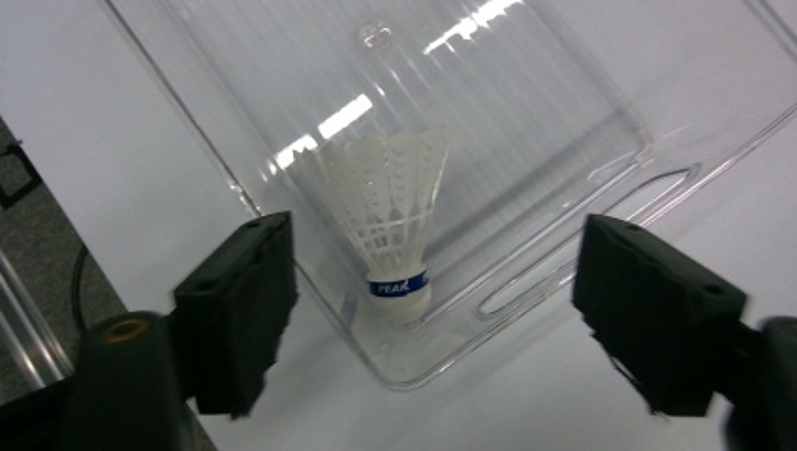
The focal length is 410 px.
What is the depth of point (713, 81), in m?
0.192
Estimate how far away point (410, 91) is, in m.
0.197
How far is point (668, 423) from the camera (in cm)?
18.6
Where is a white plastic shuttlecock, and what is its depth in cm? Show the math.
Position in the image: (375, 173)
Endpoints: (370, 137), (398, 321)
Size in pixels = sqrt((398 - 370)^2 + (321 - 137)^2) = 186 px
Real size: about 7.8 cm
Depth = focal length * real size / size in pixels = 410 * 7.8 / 186 = 17.2 cm
